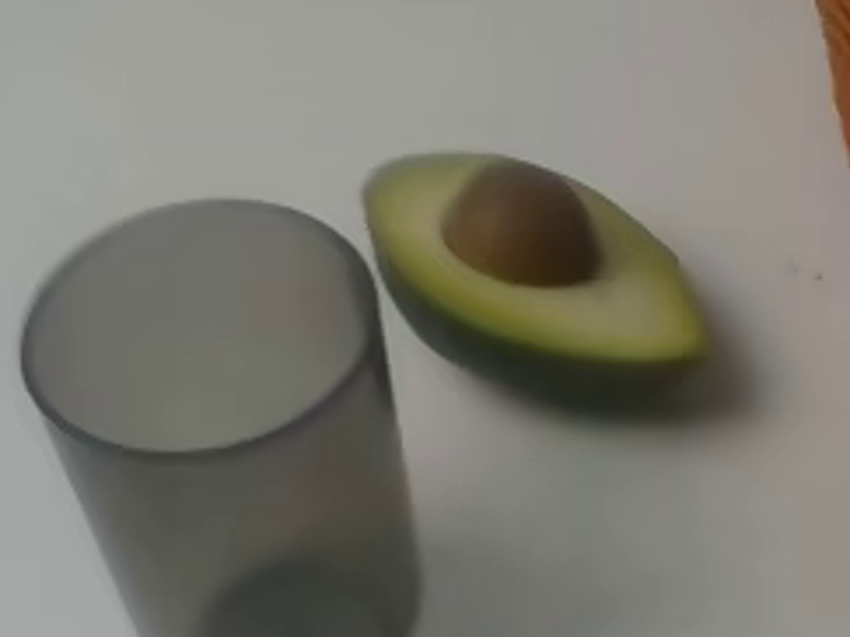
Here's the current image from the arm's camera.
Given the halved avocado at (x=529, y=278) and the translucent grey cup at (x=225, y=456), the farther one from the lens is the halved avocado.
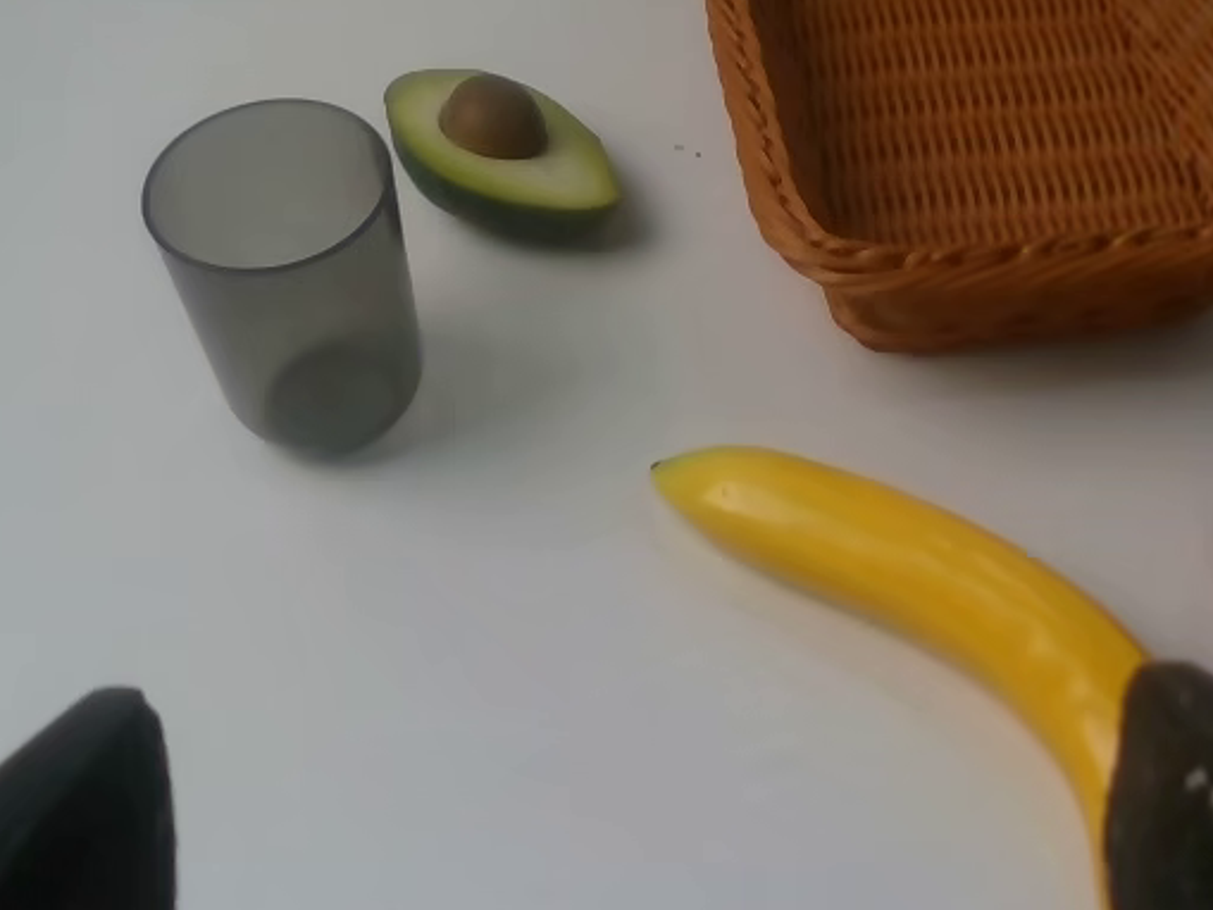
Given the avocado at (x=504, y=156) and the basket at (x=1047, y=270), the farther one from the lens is the avocado.
